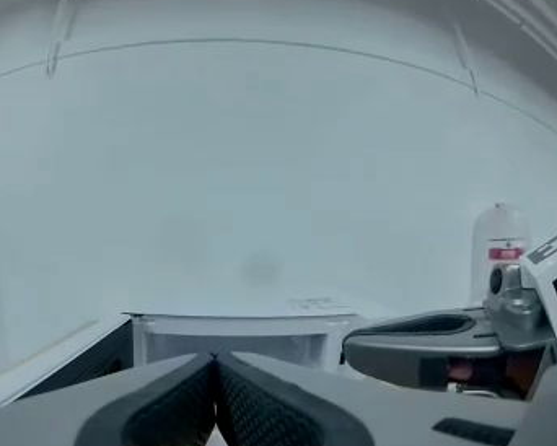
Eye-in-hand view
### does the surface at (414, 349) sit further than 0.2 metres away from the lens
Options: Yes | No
No

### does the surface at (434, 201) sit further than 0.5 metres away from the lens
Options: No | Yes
Yes

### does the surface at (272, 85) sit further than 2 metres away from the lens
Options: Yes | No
No

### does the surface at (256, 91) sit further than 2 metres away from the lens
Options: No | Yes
No

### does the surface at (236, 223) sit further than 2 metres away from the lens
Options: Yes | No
No

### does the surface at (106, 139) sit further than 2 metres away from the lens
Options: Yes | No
No

